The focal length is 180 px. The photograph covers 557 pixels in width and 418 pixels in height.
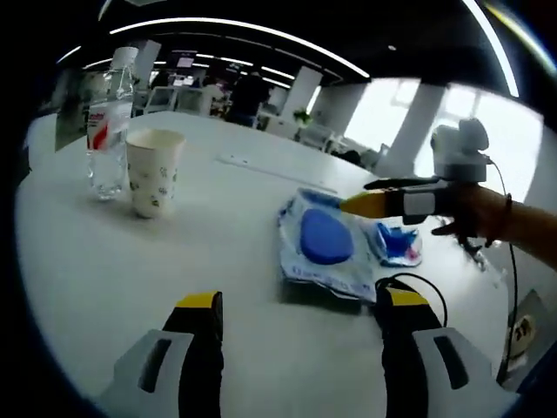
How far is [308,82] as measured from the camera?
4.532 m

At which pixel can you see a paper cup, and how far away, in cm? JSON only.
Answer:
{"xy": [154, 172], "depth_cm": 12.4}

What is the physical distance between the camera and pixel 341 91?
4481mm

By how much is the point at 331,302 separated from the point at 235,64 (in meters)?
3.523

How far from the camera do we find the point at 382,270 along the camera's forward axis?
23.6 cm

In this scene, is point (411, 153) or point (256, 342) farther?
point (411, 153)

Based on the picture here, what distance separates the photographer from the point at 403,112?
2.514 metres

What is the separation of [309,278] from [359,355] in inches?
3.32

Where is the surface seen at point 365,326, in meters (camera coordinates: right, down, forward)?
(0.065, 0.108, 0.144)

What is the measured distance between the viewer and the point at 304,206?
28.6 cm

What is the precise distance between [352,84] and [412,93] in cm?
233.3

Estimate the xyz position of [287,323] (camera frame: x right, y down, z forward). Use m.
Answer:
(-0.008, 0.085, 0.127)

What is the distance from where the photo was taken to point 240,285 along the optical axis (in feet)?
0.462

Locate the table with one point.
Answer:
(104, 261)

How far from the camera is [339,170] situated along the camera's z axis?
71.8 centimetres

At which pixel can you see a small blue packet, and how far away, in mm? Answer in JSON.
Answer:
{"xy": [399, 243], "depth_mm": 293}

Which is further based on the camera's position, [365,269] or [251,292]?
[365,269]

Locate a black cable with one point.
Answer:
(437, 289)

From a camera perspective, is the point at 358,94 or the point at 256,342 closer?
the point at 256,342

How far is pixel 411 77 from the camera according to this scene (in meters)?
2.251

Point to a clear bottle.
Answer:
(109, 122)

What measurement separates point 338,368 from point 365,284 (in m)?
0.095
